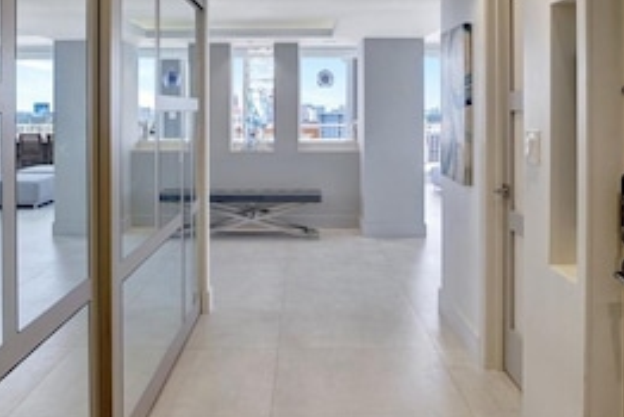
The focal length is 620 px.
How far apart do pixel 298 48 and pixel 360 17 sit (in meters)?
2.32

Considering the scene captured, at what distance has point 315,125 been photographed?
949 centimetres

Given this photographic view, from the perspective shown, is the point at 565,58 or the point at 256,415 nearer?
the point at 565,58

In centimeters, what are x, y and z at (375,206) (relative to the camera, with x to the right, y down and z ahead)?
(77, -9, 772)

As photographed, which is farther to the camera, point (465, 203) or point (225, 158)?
point (225, 158)

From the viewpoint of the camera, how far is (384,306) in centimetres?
508

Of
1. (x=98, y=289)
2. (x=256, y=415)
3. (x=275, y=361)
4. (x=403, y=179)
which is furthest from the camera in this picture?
(x=403, y=179)

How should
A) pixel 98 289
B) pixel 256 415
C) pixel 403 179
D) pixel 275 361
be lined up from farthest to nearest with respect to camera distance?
pixel 403 179, pixel 275 361, pixel 256 415, pixel 98 289

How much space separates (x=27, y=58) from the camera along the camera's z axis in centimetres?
180

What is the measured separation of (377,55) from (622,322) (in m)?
5.80

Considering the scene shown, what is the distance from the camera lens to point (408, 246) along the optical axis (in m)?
7.23

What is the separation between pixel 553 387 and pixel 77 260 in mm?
1880

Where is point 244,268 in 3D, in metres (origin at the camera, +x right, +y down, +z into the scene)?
(-0.68, 0.54, 6.24)

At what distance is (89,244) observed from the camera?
2552 millimetres

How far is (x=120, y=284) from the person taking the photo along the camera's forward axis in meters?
2.75

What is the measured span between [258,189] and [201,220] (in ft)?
11.1

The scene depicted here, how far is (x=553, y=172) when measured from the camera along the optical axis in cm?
230

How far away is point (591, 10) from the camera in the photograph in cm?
193

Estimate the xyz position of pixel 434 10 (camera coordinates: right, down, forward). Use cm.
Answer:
(116, -190, 565)

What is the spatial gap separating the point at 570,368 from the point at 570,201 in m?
0.58

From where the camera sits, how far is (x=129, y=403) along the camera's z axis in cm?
299

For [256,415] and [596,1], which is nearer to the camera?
[596,1]

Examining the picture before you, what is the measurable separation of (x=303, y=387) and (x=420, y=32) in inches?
189
